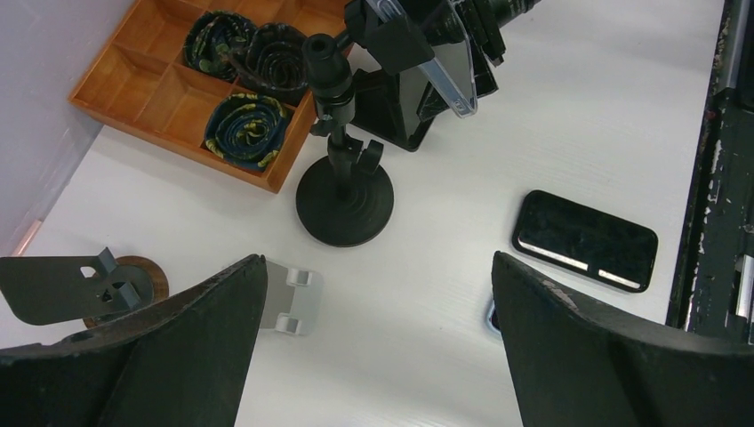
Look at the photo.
Query: Were the photo reflected across its vertical midline, where would the phone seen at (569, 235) end up, left or right?
Result: left
Query: Suppose the planner flips the frame vertically. Which side, left or right, holds the phone?
Result: right
